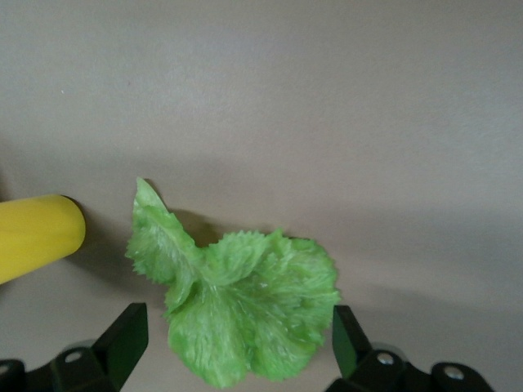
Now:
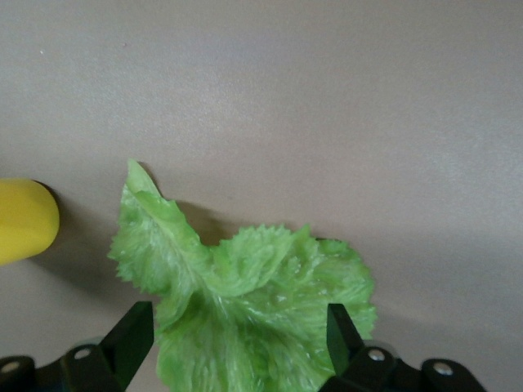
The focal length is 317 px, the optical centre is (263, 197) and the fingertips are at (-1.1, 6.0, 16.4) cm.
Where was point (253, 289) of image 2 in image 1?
[239, 279]
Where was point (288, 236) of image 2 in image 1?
[263, 238]
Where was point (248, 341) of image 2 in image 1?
[238, 319]
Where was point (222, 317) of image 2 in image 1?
[216, 301]
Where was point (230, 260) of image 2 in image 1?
[217, 259]
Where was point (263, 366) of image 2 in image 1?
[251, 338]
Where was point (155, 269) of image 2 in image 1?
[163, 264]
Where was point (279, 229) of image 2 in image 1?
[254, 234]
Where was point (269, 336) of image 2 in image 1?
[254, 314]
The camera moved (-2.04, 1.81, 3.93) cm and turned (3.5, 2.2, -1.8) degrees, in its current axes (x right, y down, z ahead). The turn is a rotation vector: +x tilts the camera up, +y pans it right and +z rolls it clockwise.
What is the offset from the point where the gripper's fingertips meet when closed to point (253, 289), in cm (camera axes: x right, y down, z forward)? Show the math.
Match in image 1: (239, 279)
Lens distortion: small
With the camera's turn undone = (239, 279) rotated by (-3.5, -2.2, 1.8) degrees = (223, 299)
Shift in x = 223 − 253 = -30 px
Pixels from centre = 223 − 263 = -40 px
Depth = (focal length × move right − pixels from centre × move ahead) ÷ shift = (317 × (-2.04) − (-40) × 3.93) ÷ (-30) = (-646.68 − (-157.2)) ÷ (-30) = -489.48 ÷ (-30) = 16.3 cm
Right of the camera = (x − centre x) × depth ÷ focal length = (253 − 263) × 16.3 ÷ 317 = -0.5 cm
Down from the camera = (y − centre y) × depth ÷ focal length = (289 − 197) × 16.3 ÷ 317 = 4.7 cm
From the fingertips = (right, down, depth) − fingertips = (-0.5, 4.7, 16.3) − (-1.1, 6.0, 16.4) = (0.6, -1.3, -0.1) cm
Between the fingers? maybe
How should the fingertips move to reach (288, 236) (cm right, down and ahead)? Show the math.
Match in image 1: (263, 238)
Lens distortion: small
With the camera's turn undone = (263, 238) rotated by (-3.5, -2.2, 1.8) degrees = (249, 258)
Shift in x = 249 − 288 = -39 px
Pixels from centre = 249 − 263 = -14 px
Depth = (focal length × move right − pixels from centre × move ahead) ÷ shift = (317 × (-2.04) − (-14) × 3.93) ÷ (-39) = (-646.68 − (-55.02)) ÷ (-39) = -591.66 ÷ (-39) = 15.2 cm
Right of the camera = (x − centre x) × depth ÷ focal length = (288 − 263) × 15.2 ÷ 317 = 1.2 cm
Down from the camera = (y − centre y) × depth ÷ focal length = (236 − 197) × 15.2 ÷ 317 = 1.9 cm
From the fingertips = (right, down, depth) − fingertips = (1.2, 1.9, 15.2) − (-1.1, 6.0, 16.4) = (2.3, -4.1, -1.2) cm
Between the fingers? no
